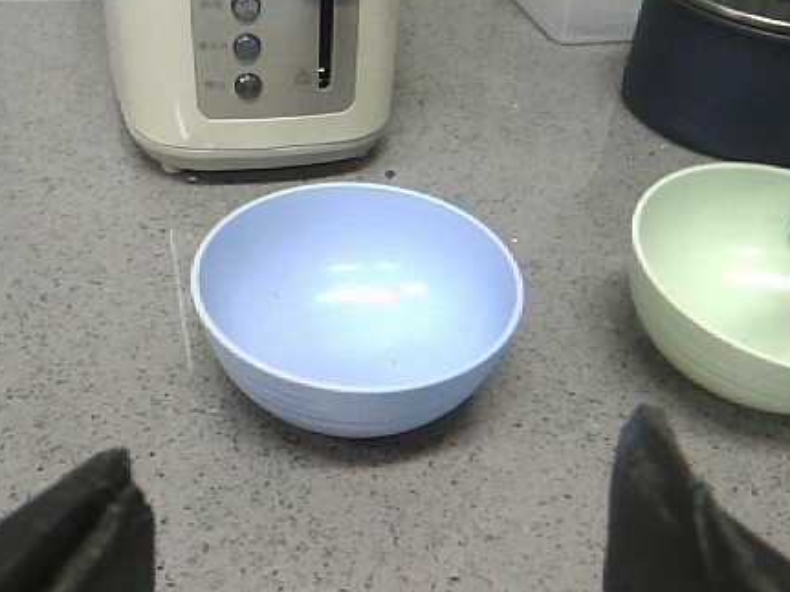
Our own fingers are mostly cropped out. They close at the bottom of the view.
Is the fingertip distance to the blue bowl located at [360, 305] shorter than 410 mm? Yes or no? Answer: yes
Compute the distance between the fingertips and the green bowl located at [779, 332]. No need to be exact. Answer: Around 366 mm, I'd say.
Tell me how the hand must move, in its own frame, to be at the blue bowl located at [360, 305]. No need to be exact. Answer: Move 14 mm to the left, 65 mm down and 294 mm forward.
